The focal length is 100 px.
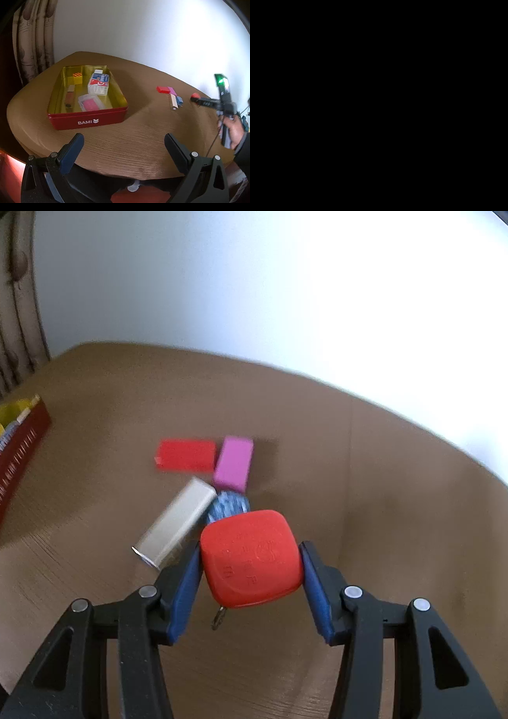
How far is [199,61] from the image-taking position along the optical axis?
456 mm

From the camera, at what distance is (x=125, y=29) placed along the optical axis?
453mm

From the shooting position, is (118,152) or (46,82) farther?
(46,82)

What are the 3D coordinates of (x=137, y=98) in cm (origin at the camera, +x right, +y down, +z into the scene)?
(4.5, -2.7, 34.2)

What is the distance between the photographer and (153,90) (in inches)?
15.98

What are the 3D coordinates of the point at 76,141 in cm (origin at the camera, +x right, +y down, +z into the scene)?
(-4.8, 3.5, 8.3)

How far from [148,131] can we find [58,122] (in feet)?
0.75

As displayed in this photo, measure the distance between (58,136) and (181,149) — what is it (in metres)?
0.24

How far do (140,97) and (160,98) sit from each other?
0.313 feet

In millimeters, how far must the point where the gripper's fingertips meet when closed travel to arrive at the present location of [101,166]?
108

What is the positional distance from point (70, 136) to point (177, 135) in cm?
31.2

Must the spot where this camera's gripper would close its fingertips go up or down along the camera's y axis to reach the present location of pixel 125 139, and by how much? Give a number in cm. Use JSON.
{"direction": "down", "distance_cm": 4.5}

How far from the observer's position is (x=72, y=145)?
0.248 feet

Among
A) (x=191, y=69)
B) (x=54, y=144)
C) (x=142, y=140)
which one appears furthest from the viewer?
(x=191, y=69)

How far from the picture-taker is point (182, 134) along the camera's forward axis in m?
0.28

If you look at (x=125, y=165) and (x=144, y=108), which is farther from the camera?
(x=144, y=108)

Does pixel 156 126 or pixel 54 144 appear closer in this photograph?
pixel 54 144

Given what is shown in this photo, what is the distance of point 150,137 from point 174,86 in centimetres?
38.7

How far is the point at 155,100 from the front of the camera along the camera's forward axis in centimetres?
35.9

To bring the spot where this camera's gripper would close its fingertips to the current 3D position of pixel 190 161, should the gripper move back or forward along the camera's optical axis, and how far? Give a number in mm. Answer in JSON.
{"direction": "back", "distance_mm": 75}

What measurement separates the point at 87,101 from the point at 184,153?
10.17 inches

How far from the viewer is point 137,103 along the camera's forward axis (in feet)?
1.07

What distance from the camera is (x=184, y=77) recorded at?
575 millimetres

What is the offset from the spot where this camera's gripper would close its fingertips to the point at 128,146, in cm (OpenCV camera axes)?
(0.8, 5.8, 8.3)

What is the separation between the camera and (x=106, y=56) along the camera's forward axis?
0.58 meters

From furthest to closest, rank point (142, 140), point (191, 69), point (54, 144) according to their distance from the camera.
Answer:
point (191, 69), point (142, 140), point (54, 144)

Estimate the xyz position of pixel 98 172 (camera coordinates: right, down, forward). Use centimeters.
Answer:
(-5.3, 13.3, 15.7)
